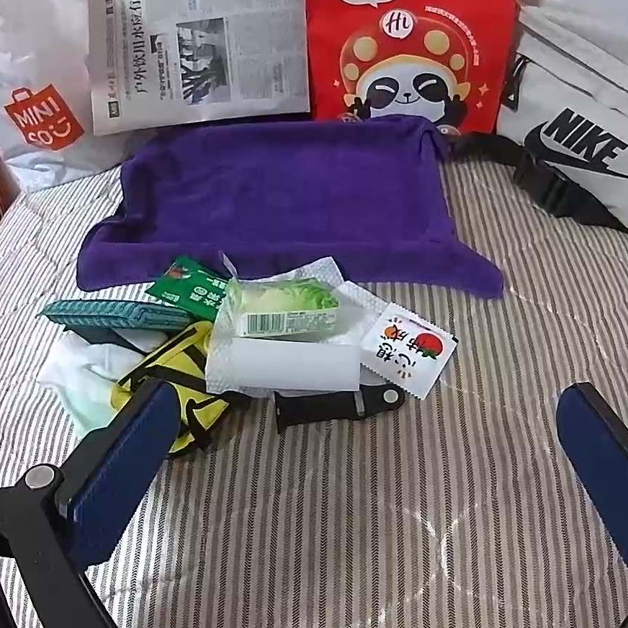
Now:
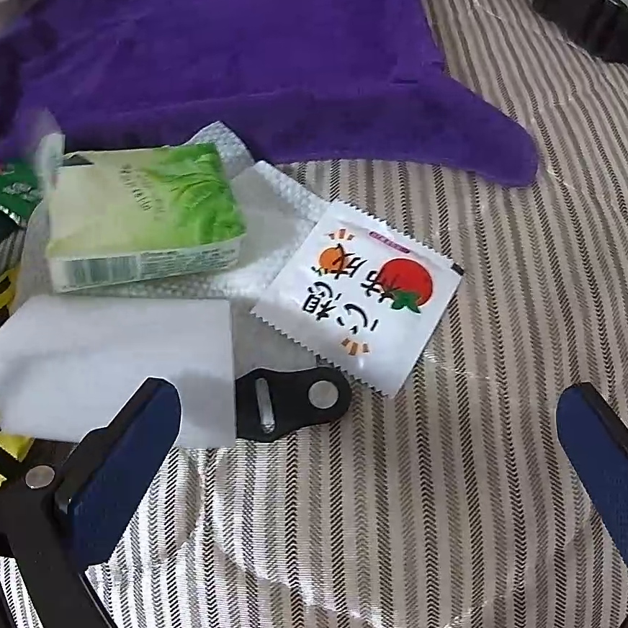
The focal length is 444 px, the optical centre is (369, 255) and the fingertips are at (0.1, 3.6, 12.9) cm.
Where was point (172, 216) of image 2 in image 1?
[300, 297]
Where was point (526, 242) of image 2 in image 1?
[495, 327]
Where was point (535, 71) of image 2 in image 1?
[509, 228]
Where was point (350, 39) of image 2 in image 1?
[397, 205]
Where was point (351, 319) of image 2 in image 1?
[401, 361]
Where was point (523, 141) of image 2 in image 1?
[497, 274]
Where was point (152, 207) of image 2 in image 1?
[290, 294]
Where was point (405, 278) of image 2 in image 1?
[428, 342]
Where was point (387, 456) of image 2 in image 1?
[422, 430]
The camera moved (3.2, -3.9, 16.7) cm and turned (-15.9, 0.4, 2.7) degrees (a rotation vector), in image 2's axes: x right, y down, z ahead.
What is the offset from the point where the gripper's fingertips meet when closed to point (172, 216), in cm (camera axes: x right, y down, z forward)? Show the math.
In image 1: (300, 297)
Lens distortion: too large to triangulate
Depth by eye ≈ 14.9 cm
Right of the camera ≈ -7.1 cm
Down from the camera ≈ -1.4 cm
Offset = (right, down, depth) - fingertips = (-7.1, -1.4, 14.9) - (0.1, 3.6, 12.9) = (-7.2, -5.0, 2.0) cm
Between the fingers? no
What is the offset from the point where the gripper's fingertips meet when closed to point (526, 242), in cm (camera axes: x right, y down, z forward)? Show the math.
In image 1: (495, 327)
Lens distortion: too large to triangulate
Depth by eye ≈ 18.7 cm
Right of the camera ≈ 6.9 cm
Down from the camera ≈ -0.6 cm
Offset = (right, down, depth) - fingertips = (6.9, -0.6, 18.7) - (0.1, 3.6, 12.9) = (6.8, -4.2, 5.8) cm
Between the fingers? no
